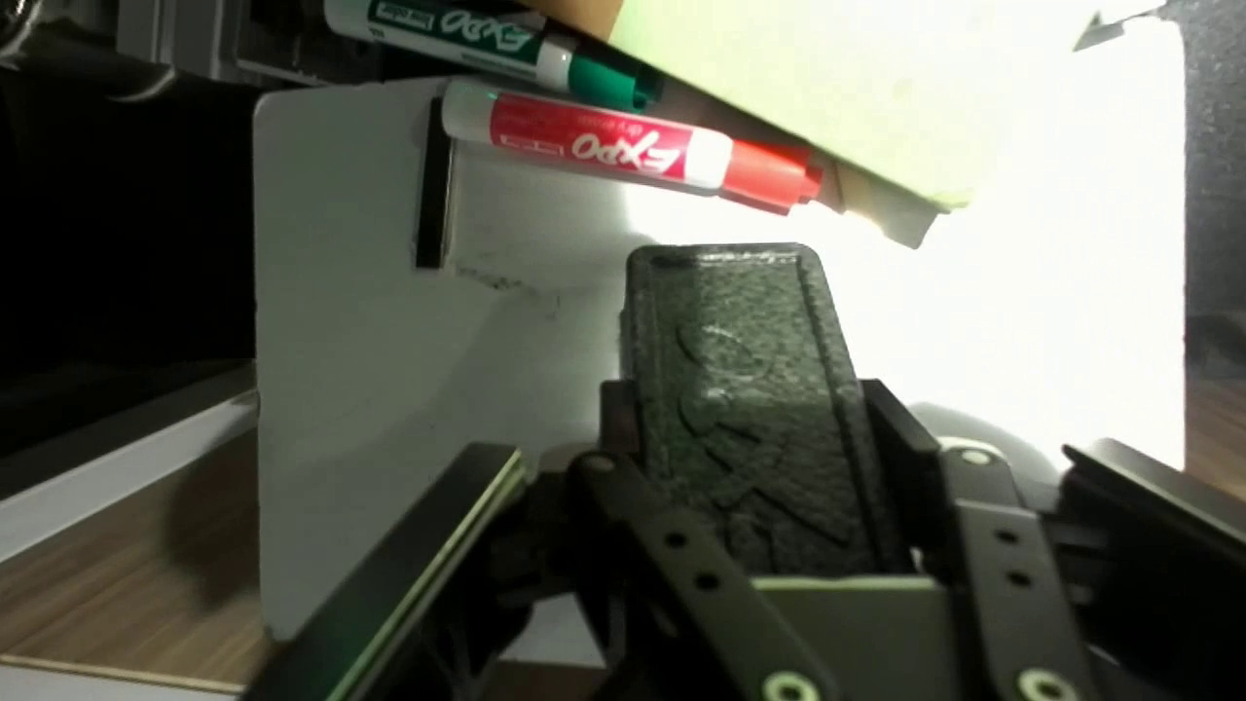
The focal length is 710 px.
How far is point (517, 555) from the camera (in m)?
0.115
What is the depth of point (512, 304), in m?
0.247
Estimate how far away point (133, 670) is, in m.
0.509
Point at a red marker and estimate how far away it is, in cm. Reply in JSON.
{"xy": [664, 149], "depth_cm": 22.4}
